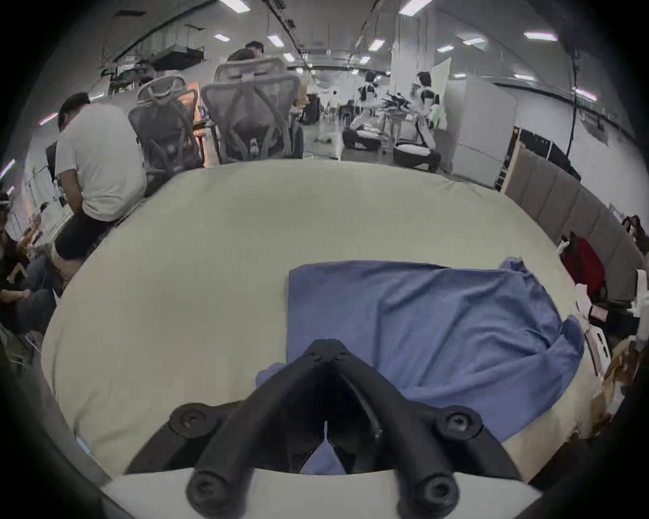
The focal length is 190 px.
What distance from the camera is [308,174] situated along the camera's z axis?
2.207 ft

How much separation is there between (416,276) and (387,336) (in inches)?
4.75

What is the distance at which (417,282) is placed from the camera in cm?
28.6

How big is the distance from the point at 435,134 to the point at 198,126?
362.1 cm

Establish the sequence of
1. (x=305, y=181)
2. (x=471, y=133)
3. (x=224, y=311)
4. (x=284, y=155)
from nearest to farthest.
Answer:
1. (x=224, y=311)
2. (x=305, y=181)
3. (x=284, y=155)
4. (x=471, y=133)

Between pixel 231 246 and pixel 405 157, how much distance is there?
109.10 inches

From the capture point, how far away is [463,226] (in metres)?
0.468

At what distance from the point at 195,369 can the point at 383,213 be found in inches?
20.13

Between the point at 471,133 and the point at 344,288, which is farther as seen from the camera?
the point at 471,133

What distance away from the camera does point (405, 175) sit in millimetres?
733

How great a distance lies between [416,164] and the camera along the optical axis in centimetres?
233.6

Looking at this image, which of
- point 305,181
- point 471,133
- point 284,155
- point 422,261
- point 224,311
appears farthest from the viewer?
point 471,133

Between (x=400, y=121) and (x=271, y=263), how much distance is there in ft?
12.064

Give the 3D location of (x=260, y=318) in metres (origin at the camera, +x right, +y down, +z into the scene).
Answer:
(-0.092, 0.084, 0.259)

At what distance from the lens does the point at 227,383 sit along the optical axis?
186mm

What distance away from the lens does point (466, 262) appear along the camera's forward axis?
359 millimetres

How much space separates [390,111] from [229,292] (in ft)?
12.367

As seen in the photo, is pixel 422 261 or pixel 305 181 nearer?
pixel 422 261

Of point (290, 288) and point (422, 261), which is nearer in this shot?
point (290, 288)

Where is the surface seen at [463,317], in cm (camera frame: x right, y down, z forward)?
(22.0, 9.1, 24.6)

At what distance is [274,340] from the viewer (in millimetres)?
236

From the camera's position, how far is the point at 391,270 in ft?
1.003

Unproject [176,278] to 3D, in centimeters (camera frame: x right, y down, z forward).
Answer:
(-28.5, 3.6, 29.9)
